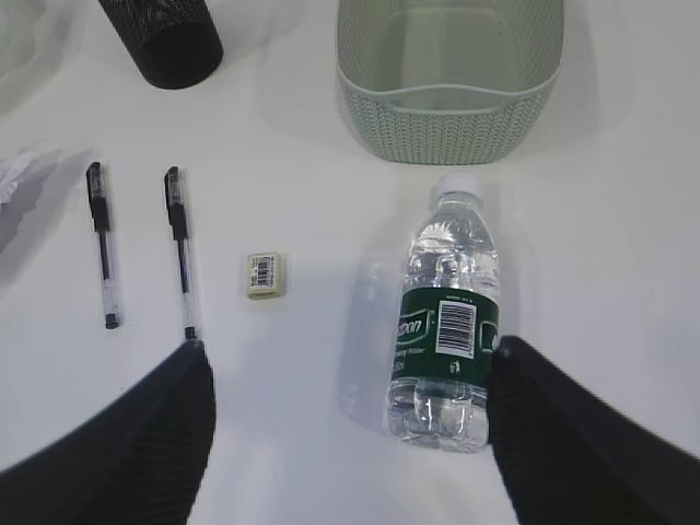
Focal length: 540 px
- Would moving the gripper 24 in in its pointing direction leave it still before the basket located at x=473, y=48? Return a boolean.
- false
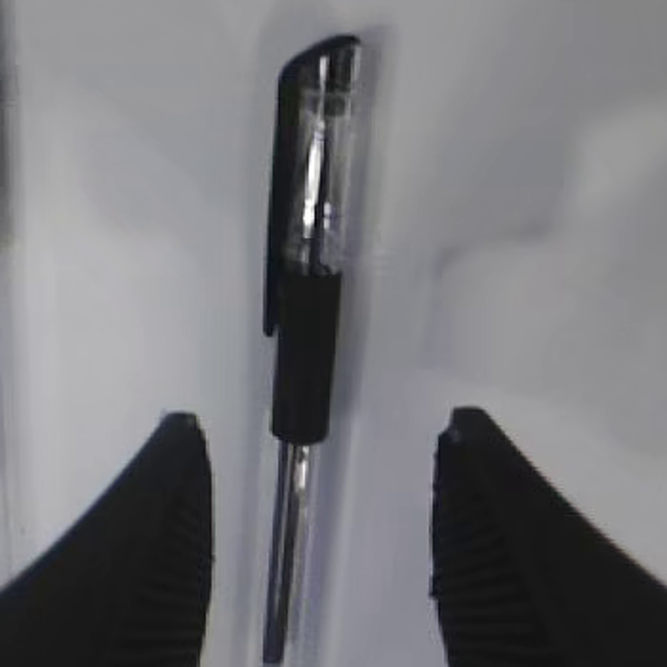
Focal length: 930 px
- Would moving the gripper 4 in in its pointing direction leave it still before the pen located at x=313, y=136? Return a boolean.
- false
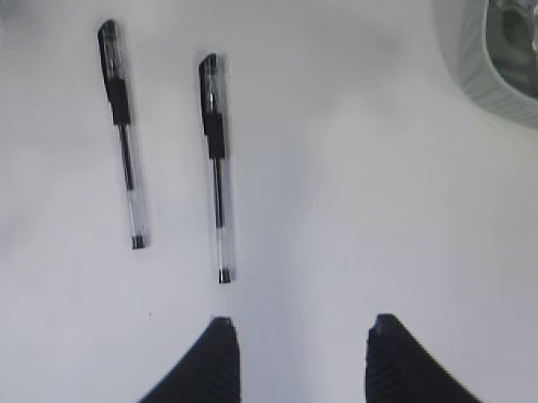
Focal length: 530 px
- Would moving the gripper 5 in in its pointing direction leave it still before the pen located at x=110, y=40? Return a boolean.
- true
